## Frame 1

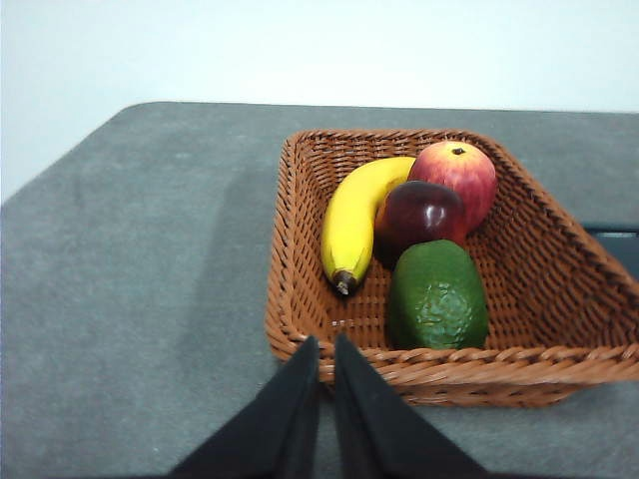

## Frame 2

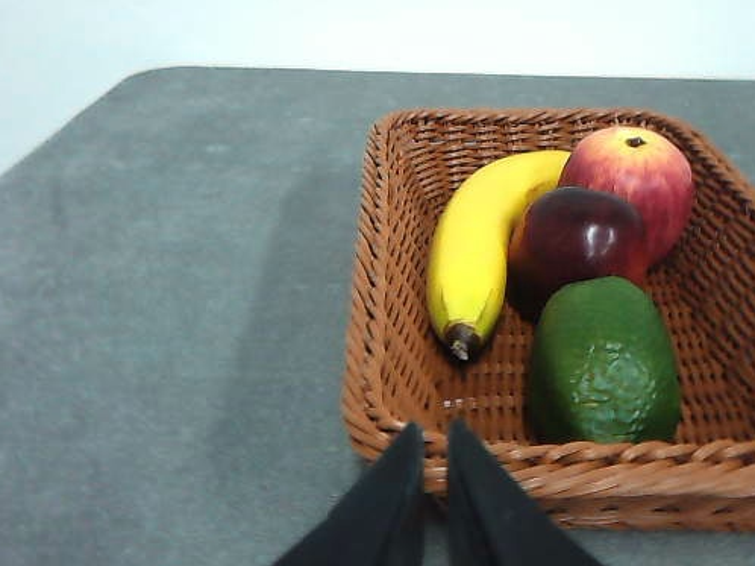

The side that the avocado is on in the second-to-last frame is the right.
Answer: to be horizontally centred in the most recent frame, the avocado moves left.
